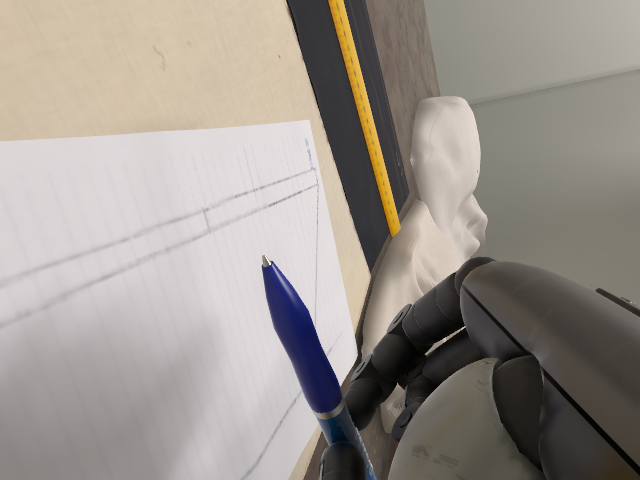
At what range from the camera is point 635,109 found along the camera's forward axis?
1292 mm

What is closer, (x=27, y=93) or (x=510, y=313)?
(x=510, y=313)

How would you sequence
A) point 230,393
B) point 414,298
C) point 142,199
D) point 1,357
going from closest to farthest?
1. point 1,357
2. point 142,199
3. point 230,393
4. point 414,298

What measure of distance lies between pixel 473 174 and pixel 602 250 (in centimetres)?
41.9

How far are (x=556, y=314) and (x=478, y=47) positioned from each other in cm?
184.0

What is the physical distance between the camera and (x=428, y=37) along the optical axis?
720 millimetres

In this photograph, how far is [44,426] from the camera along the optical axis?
0.362ft

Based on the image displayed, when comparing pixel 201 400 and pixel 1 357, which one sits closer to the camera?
pixel 1 357

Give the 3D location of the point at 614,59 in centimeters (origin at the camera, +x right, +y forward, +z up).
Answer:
(105.7, 154.1, 64.8)

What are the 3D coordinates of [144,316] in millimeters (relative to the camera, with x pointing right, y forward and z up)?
(-58, 142, -25)

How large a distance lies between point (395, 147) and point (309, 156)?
8.39 inches

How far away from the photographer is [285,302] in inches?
4.13

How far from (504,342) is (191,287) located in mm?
115

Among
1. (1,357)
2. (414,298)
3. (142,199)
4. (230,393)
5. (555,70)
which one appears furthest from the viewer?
(555,70)

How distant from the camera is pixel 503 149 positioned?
135.0 centimetres

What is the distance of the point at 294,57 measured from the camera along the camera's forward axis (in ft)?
0.85

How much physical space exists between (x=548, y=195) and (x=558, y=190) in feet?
0.10

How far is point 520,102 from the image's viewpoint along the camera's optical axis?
64.10 inches

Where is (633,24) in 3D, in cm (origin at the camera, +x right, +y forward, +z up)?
(107.1, 146.7, 73.7)

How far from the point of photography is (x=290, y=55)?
0.832 ft

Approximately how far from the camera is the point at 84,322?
0.12m

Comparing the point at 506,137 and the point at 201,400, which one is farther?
the point at 506,137
